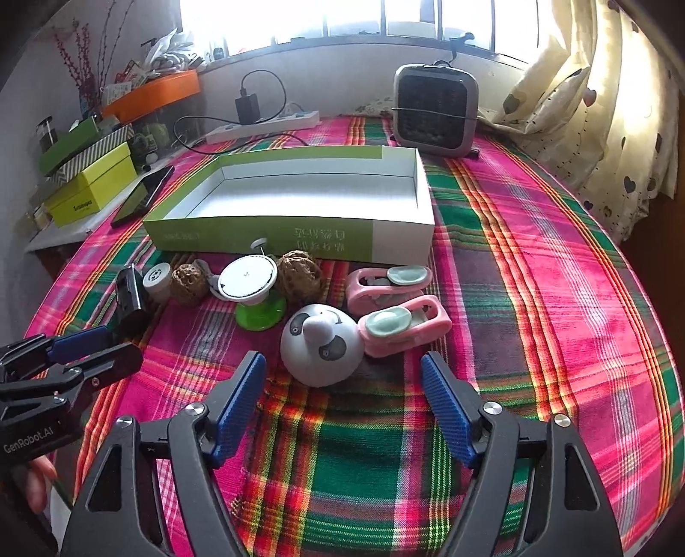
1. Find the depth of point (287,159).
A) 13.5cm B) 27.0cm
B) 27.0cm
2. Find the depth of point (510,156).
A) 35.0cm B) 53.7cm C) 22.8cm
A) 35.0cm
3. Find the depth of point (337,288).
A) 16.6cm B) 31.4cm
A) 16.6cm
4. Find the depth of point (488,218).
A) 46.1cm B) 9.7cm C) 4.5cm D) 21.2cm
D) 21.2cm
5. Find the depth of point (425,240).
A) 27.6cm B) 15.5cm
B) 15.5cm
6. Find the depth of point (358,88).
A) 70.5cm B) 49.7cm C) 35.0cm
B) 49.7cm
